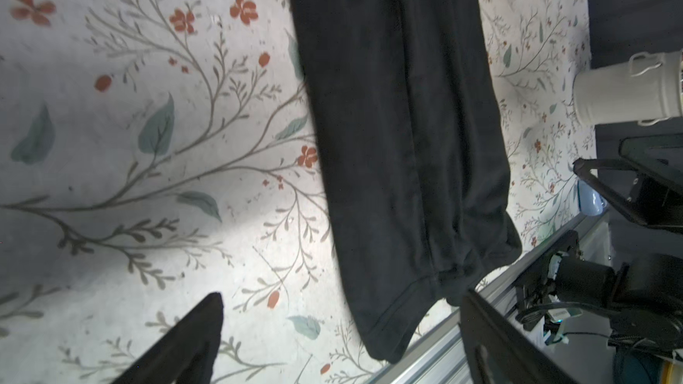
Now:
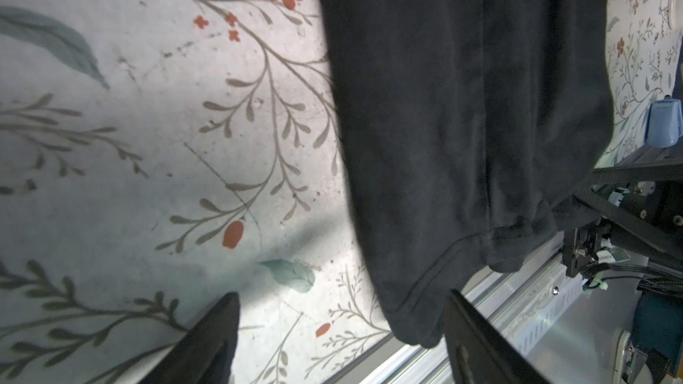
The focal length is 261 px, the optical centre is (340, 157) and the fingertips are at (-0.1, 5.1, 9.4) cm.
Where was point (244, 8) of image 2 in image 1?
[286, 171]
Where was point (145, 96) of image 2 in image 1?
[237, 223]
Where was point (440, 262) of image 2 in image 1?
[401, 298]
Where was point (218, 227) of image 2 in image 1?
[265, 295]
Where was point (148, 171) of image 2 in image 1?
[234, 263]
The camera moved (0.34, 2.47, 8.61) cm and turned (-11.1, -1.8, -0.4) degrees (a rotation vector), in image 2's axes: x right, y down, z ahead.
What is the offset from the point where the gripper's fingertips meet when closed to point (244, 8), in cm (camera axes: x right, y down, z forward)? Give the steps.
In image 1: (286, 171)
Lens distortion: small, but non-square pixels can throw off triangulation
Depth ~ 9.4 cm
Right of the camera ~ -3.5 cm
Down from the camera ~ -5.1 cm
Offset = (right, down, depth) - fingertips = (-3.5, -5.1, 9.4) - (-0.1, 5.1, 9.4) = (-3.4, -10.2, 0.0) cm
Between the fingers? no
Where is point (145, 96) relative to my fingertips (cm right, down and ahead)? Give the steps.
In image 1: (237, 223)
Lens distortion: small
Corrected for the turn = (237, 223) rotated by (11.1, 1.8, 0.4) degrees = (249, 170)
Shift in x = 249 - 145 = 104 px
Pixels from centre = 249 - 340 = -91 px
Depth = (focal length * move right - pixels from centre * move ahead) / shift = (261 * 0.34 - (-91) * 8.61) / 104 = (88.74 - (-783.51)) / 104 = 872.25 / 104 = 8.4 cm
Right of the camera ~ -6.3 cm
Down from the camera ~ -1.8 cm
Offset = (right, down, depth) - fingertips = (-6.3, -1.8, 8.4) - (-0.1, 5.1, 9.4) = (-6.2, -6.9, -1.0) cm
Between the fingers? no
